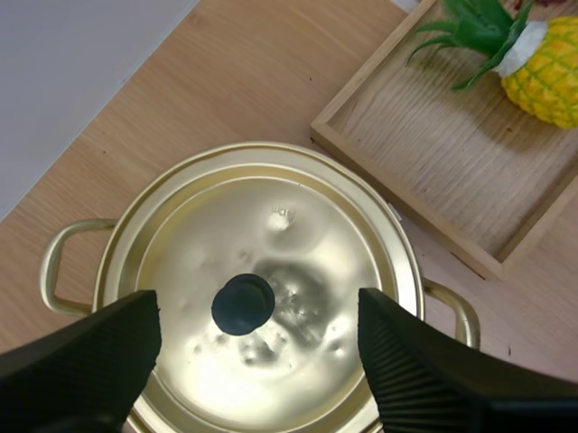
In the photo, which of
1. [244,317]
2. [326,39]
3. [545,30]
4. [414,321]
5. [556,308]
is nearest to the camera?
[414,321]

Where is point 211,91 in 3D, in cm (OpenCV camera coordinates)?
(-6.6, -9.8, 27.6)

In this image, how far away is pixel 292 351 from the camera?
17.5 cm

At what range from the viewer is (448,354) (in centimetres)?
6.9

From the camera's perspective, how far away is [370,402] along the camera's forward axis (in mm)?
170

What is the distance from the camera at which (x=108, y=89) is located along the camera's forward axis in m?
0.281

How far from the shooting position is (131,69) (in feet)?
0.922

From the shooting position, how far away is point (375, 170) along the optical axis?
0.234 metres

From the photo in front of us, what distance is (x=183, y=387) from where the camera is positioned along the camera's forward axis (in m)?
0.181

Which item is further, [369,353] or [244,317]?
[244,317]

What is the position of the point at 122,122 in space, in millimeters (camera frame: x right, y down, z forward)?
(-138, -75, 279)

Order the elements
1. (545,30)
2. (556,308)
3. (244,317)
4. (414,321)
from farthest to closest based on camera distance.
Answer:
1. (556,308)
2. (545,30)
3. (244,317)
4. (414,321)

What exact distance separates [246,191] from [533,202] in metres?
0.193

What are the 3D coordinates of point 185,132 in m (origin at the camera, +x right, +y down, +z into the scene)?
(-0.086, -0.065, 0.274)

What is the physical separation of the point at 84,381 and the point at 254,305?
0.273ft

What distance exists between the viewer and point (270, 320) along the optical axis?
0.176m

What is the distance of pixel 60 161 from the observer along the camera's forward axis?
0.917ft

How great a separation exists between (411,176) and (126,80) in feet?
0.772

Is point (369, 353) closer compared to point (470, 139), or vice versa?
point (369, 353)

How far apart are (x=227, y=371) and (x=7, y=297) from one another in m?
0.210

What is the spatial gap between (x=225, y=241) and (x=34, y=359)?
0.122 metres

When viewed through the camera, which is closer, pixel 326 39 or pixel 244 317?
pixel 244 317

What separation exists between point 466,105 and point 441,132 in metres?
0.027
